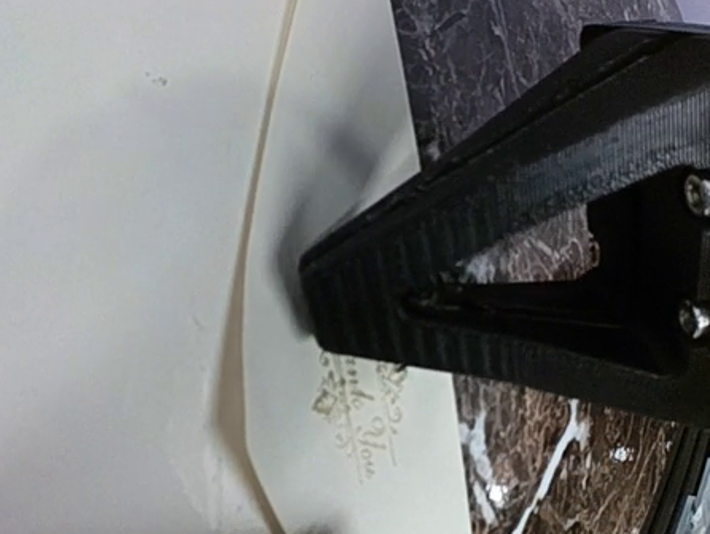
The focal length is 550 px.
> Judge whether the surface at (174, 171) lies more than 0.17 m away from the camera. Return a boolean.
False
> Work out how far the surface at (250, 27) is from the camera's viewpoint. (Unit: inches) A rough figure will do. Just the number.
4
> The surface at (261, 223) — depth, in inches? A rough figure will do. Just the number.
4
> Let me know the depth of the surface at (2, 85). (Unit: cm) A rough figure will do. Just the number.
6
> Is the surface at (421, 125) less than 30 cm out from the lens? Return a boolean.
True
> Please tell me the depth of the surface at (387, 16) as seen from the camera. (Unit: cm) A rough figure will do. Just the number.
12
